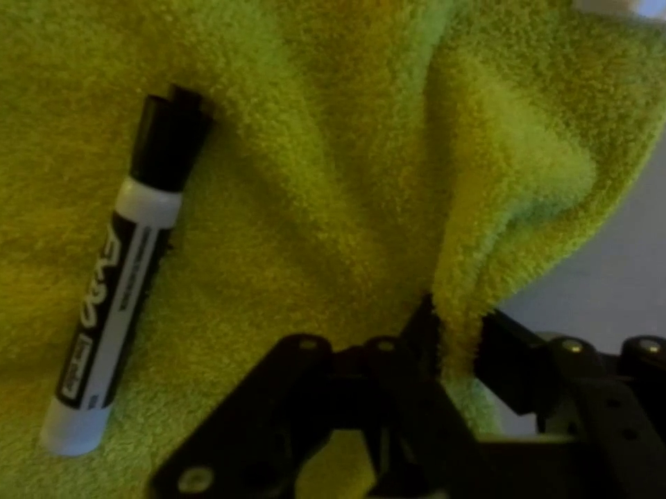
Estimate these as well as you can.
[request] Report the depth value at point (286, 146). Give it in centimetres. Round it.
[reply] roughly 15 cm
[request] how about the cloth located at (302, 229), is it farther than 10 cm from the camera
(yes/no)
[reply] yes
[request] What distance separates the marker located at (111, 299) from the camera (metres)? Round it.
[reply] roughly 0.16 m
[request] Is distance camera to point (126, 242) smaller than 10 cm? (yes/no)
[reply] no
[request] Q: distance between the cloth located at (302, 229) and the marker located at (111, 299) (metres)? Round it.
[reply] roughly 0.06 m
